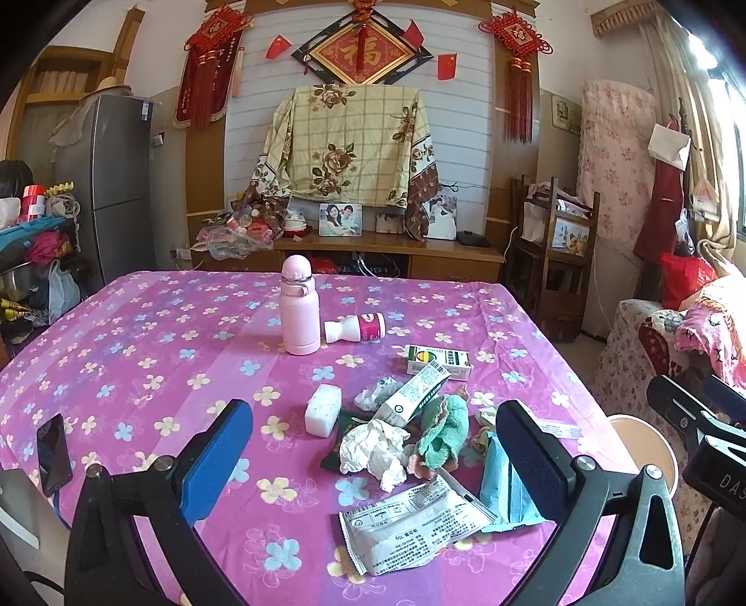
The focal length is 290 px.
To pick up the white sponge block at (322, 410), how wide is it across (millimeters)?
39
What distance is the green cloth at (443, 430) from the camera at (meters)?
0.309
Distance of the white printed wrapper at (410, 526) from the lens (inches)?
8.1
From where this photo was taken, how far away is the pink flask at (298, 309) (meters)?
0.450
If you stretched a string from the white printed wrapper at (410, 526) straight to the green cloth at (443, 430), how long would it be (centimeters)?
12.7
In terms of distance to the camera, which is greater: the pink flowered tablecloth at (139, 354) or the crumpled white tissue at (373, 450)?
pink flowered tablecloth
